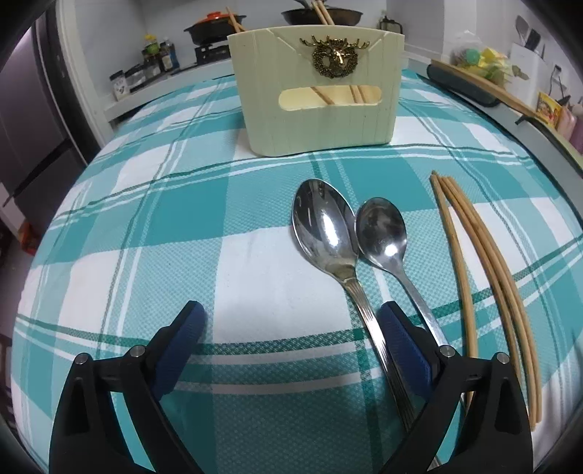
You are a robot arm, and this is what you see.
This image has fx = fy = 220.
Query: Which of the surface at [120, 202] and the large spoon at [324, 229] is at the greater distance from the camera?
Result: surface at [120, 202]
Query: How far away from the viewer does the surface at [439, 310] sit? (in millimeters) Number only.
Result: 106
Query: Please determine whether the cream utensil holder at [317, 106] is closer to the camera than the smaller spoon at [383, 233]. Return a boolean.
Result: false
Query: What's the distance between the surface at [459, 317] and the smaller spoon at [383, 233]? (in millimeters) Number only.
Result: 72
